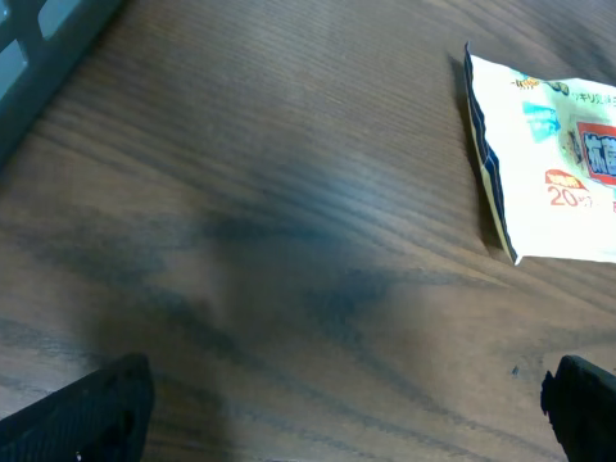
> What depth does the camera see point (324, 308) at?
187 millimeters
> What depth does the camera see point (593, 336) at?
222 millimeters
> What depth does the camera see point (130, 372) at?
92 millimeters
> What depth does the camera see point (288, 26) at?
231 millimeters
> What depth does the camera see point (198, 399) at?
163 millimeters
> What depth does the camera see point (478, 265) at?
216 millimeters
